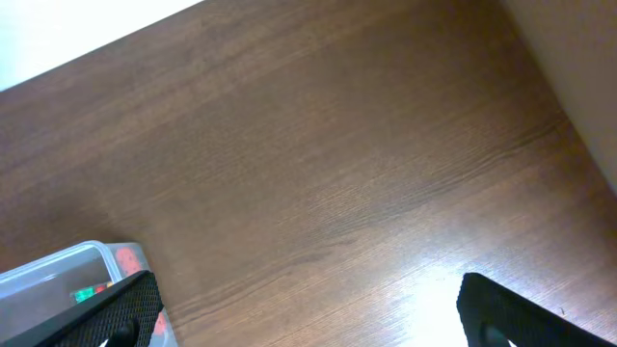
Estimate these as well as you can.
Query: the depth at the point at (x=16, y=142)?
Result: 0.447 m
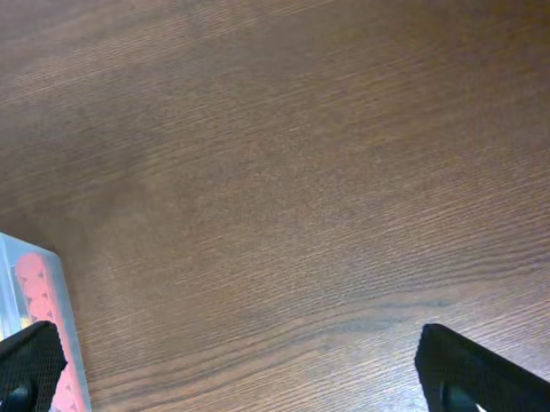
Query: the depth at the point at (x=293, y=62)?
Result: 0.327 m
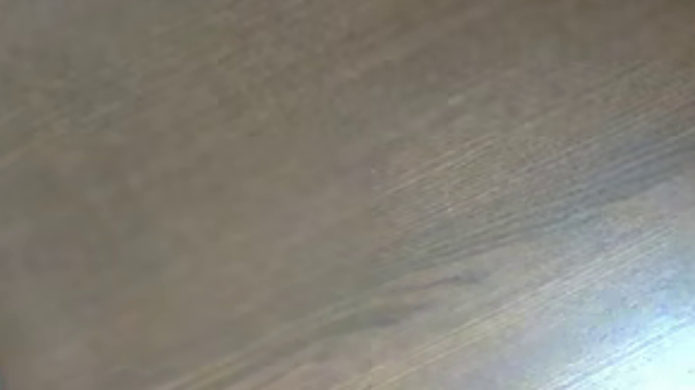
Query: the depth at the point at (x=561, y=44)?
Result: 0.444 m
